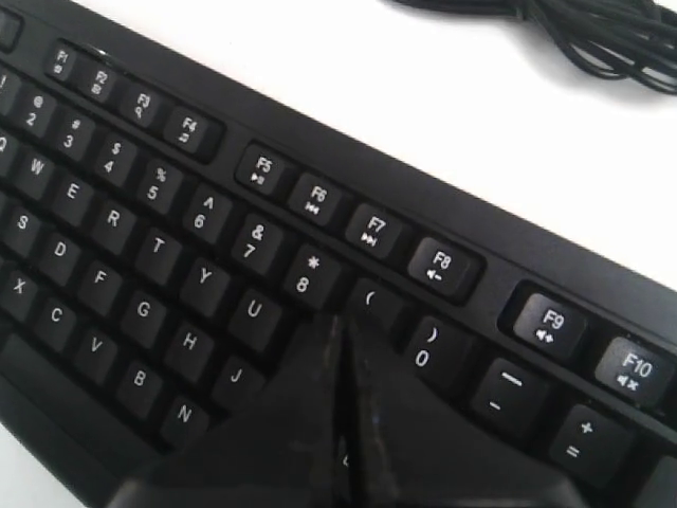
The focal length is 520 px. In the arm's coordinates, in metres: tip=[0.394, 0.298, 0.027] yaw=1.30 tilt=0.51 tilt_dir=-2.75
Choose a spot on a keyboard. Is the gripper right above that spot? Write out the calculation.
Keyboard: pixel (184, 217)
Where the gripper would land: (364, 363)
Gap right in the image ≈ -0.058 m
Gap up in the image ≈ 0.039 m
Image right, in the arm's axes = (cos(yaw), sin(yaw)) = (cos(1.30), sin(1.30)) = (0.267, 0.964)
Image up, in the arm's axes = (-sin(yaw), cos(yaw)) = (-0.964, 0.267)
Move = gap right · image right + gap up · image up = -0.058 · (0.267, 0.964) + 0.039 · (-0.964, 0.267) = (-0.053, -0.045) m
Target = tip + move = (0.394, 0.298) + (-0.053, -0.045) = (0.341, 0.253) m
Length of the move = √((-0.053)² + (-0.045)²) = 0.070 m
Lined up (within 0.02 m)? 0.070 ≥ 0.02, so no
